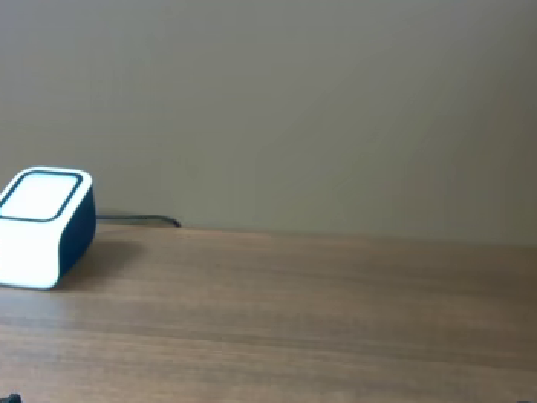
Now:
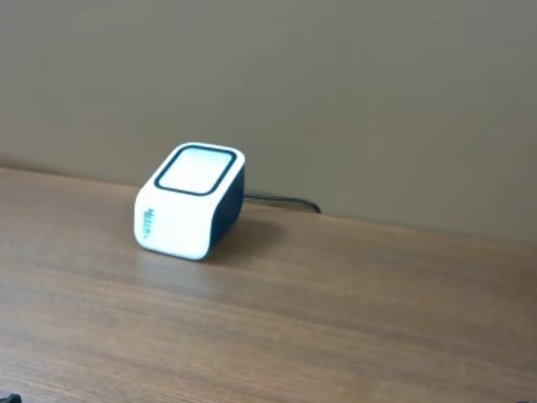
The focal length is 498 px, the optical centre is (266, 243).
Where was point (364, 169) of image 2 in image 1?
[217, 180]
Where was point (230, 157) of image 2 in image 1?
[76, 179]
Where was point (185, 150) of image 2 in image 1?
[28, 176]
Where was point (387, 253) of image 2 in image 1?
[245, 260]
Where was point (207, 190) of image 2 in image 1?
[51, 216]
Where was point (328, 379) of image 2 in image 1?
[180, 392]
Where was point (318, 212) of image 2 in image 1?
[178, 226]
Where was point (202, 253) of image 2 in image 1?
[52, 281]
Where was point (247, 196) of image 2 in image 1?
[102, 218]
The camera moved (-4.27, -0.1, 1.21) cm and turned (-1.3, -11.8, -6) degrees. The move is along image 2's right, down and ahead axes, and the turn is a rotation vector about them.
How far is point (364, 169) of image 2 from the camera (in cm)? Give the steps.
Same point in image 1: (217, 180)
Lens distortion: small
With the camera's turn undone = (217, 180) rotated by (1.3, 11.8, 6) degrees = (327, 169)
Parallax in x = 327 - 364 = -37 px
Pixels from centre = 327 - 266 = 61 px
Depth = (focal length * move right - pixels from centre * move ahead) / parallax = (498 * (-4.27) - 61 * 1.21) / (-37) = (-2126.46 - 73.81) / (-37) = -2200.27 / (-37) = 59.5 cm
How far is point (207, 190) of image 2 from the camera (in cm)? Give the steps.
Same point in image 1: (51, 216)
Lens distortion: small
With the camera's turn undone = (51, 216) rotated by (1.3, 11.8, 6) degrees = (168, 191)
Parallax in x = 168 - 207 = -39 px
Pixels from centre = 168 - 266 = -98 px
Depth = (focal length * move right - pixels from centre * move ahead) / parallax = (498 * (-4.27) - (-98) * 1.21) / (-39) = (-2126.46 - (-118.58)) / (-39) = -2007.88 / (-39) = 51.5 cm
